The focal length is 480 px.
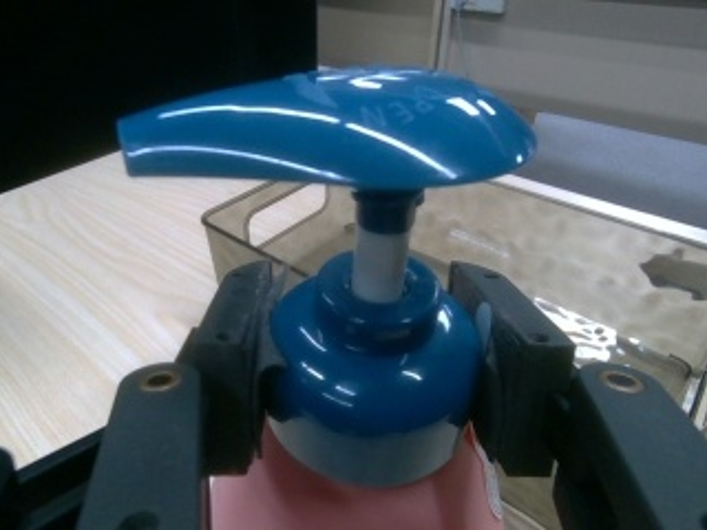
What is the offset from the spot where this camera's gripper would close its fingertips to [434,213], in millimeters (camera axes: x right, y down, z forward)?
(60, -47, 252)

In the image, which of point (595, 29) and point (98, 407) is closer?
point (98, 407)

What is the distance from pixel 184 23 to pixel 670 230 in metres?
1.14

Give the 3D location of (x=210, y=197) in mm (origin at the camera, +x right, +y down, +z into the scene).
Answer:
(-138, -65, 452)

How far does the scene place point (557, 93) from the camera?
146.4cm

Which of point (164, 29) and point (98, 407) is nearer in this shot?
point (98, 407)

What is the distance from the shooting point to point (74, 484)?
60 millimetres

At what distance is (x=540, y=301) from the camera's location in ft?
1.12

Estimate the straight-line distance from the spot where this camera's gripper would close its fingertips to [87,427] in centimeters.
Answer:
21.7

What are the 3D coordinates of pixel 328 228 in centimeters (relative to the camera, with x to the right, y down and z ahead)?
(-2.1, -2.9, 38.7)

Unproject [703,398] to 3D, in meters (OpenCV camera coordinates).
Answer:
(0.159, 0.061, 0.231)

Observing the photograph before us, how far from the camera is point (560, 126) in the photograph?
7.095 feet

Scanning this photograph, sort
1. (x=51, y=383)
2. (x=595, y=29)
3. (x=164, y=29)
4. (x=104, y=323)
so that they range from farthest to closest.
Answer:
(x=595, y=29) > (x=164, y=29) > (x=104, y=323) > (x=51, y=383)

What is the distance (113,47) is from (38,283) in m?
0.85

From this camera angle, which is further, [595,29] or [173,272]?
[595,29]

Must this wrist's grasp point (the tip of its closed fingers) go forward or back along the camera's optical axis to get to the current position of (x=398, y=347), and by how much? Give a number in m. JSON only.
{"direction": "back", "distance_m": 0.044}

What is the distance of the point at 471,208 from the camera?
345 mm

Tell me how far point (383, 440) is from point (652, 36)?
1540 mm

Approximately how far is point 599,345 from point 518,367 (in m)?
0.28

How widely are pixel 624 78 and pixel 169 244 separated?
1388 mm

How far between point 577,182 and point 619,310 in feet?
5.35

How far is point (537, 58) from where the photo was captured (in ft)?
4.75

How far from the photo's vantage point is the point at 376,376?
0.07 m

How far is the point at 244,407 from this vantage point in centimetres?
6.8

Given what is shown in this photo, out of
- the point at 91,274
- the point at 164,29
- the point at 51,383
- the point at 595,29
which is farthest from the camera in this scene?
the point at 595,29

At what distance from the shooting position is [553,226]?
1.035ft

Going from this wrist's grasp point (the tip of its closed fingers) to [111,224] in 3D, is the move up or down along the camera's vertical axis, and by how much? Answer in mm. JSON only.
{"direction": "up", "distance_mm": 45}
